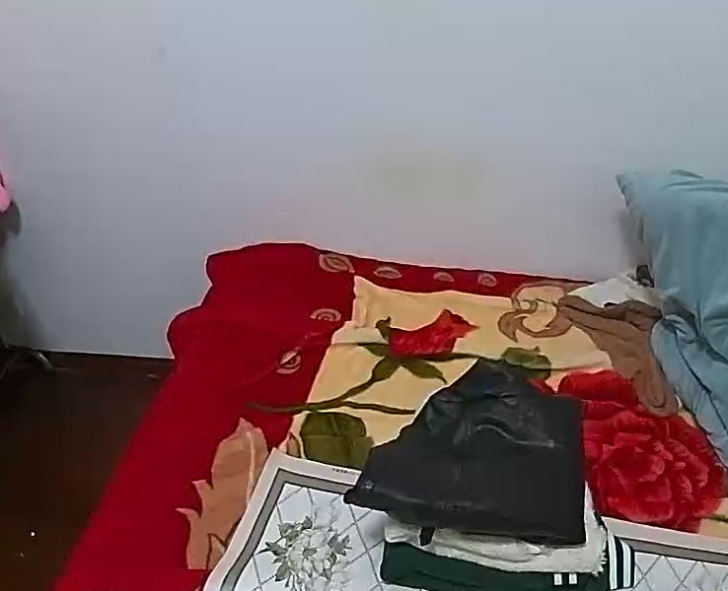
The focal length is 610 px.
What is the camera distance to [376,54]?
47.58 inches

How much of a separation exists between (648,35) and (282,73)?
769mm

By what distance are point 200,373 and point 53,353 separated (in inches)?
43.43

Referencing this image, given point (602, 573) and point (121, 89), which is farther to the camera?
point (121, 89)

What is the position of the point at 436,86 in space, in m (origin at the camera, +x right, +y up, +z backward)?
(0.148, 0.449, -1.220)

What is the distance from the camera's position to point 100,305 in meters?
1.770

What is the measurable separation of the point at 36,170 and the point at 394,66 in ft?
3.395

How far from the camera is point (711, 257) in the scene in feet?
3.133

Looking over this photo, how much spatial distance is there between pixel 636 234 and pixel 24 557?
5.650 feet

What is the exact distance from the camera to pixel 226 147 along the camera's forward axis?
140.0 centimetres

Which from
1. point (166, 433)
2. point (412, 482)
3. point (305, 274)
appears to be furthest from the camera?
point (305, 274)

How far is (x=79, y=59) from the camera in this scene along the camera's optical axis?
1.315 metres

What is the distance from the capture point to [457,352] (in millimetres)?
1206

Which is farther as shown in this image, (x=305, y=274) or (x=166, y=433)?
(x=305, y=274)

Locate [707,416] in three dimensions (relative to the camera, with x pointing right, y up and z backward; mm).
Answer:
(629, -194, -957)

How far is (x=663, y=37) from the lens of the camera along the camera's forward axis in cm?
103.7

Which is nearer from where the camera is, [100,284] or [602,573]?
[602,573]

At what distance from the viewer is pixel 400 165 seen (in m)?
1.341

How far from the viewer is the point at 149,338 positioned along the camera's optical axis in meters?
1.807

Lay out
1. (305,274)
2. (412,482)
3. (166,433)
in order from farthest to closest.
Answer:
(305,274)
(166,433)
(412,482)

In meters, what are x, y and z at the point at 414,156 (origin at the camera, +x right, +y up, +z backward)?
(0.110, 0.314, -1.320)

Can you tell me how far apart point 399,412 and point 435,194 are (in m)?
0.539

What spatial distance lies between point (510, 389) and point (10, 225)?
159.0 cm
